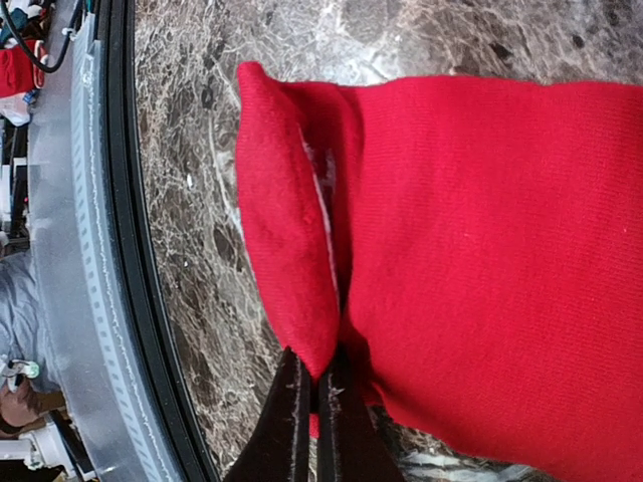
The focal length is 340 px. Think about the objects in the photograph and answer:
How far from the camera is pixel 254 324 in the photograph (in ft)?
0.367

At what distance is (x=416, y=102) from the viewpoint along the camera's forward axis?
0.064m

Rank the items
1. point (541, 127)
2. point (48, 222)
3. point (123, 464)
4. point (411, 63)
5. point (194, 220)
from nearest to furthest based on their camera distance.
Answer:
point (541, 127), point (411, 63), point (194, 220), point (123, 464), point (48, 222)

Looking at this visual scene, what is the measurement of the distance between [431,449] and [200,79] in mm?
146

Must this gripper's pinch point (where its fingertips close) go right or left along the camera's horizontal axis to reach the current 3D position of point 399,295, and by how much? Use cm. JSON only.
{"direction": "right", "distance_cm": 1.7}

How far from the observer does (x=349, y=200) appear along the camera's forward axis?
7.6 cm

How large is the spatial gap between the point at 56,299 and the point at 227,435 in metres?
0.345

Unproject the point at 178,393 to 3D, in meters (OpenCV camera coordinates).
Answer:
(-0.069, 0.078, 0.157)

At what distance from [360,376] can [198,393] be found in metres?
0.098

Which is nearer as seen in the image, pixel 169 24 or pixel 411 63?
pixel 411 63

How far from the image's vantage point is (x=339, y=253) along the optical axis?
7.8 centimetres

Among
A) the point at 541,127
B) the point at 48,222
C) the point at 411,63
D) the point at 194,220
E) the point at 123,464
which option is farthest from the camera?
the point at 48,222

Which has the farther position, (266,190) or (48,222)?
(48,222)

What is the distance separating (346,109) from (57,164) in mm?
339

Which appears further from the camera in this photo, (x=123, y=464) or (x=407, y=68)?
(x=123, y=464)

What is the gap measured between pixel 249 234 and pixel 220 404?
9.3cm

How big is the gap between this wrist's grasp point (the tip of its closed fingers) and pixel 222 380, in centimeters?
6.6

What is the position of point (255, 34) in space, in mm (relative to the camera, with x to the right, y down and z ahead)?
(-19, -69, 99)

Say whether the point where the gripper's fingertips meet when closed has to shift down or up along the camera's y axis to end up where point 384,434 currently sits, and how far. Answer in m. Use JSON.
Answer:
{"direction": "down", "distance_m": 0.024}

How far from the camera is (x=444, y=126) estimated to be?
0.198ft

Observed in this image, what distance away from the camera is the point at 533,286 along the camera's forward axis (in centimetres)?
5.1

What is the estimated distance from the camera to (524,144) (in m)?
0.051

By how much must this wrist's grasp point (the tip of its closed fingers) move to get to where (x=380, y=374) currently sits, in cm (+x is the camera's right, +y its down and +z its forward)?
(1.5, 0.0, -0.7)

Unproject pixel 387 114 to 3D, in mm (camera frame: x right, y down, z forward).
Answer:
(16, -27, 68)

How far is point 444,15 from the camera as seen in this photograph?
0.208ft

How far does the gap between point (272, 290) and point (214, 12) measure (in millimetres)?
112

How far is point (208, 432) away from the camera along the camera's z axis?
0.143 meters
